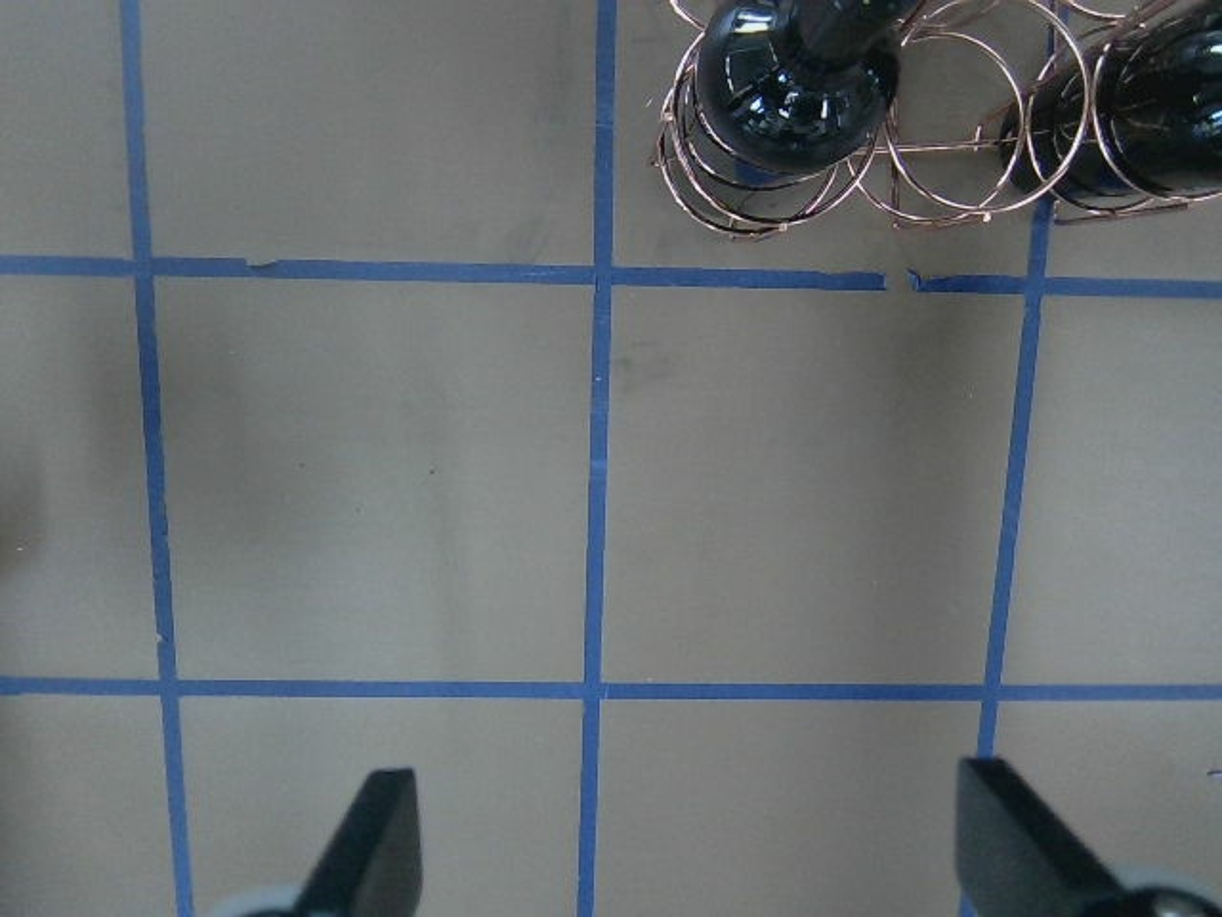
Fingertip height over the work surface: 34 centimeters.
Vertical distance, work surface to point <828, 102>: 18 centimeters.
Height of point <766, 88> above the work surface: 17 centimeters.
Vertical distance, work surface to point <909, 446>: 0 centimeters.
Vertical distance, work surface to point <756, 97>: 17 centimeters.
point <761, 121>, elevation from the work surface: 17 centimeters.
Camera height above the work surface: 49 centimeters.
